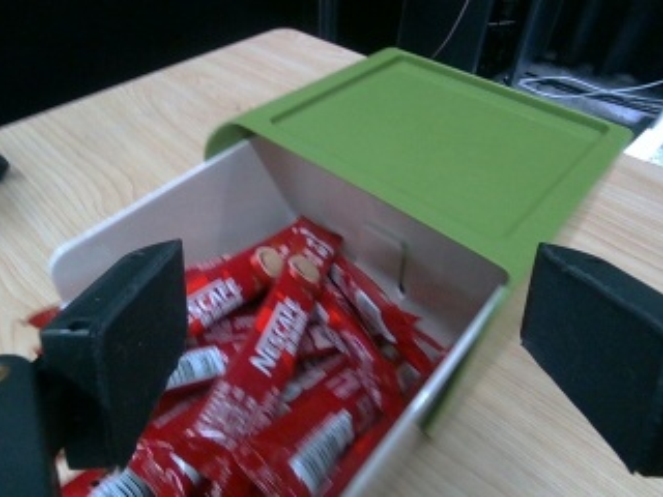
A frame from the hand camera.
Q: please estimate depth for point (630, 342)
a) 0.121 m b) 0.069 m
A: b) 0.069 m
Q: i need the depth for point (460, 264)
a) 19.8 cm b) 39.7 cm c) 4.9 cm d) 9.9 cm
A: a) 19.8 cm
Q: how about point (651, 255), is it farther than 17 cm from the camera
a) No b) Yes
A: b) Yes
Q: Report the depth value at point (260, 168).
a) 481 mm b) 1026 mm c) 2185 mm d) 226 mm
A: d) 226 mm
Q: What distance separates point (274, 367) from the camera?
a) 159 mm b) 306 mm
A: a) 159 mm
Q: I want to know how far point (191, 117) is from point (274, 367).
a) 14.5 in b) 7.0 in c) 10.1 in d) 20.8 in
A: a) 14.5 in
